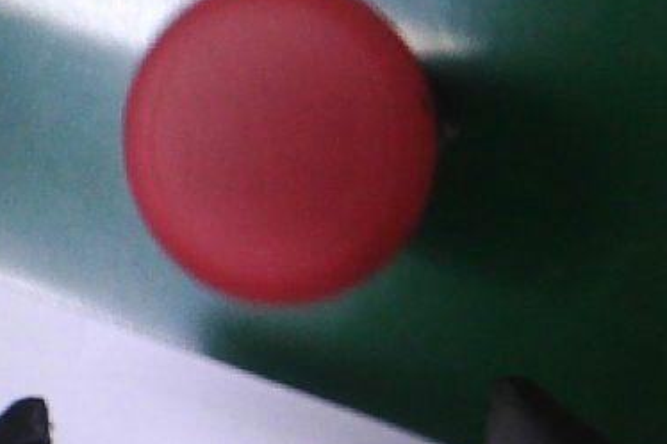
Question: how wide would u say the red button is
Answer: 4.0 centimetres

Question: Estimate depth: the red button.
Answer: 10.6 centimetres

